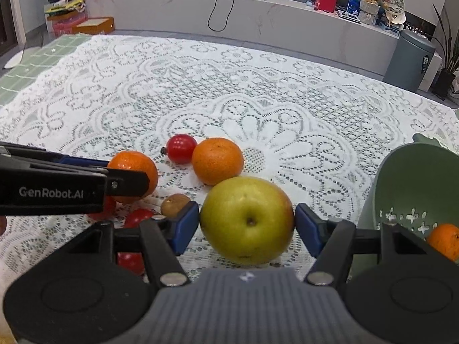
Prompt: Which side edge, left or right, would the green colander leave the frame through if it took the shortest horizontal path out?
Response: right

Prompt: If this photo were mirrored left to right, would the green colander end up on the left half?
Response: yes

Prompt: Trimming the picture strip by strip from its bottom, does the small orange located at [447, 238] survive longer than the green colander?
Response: no

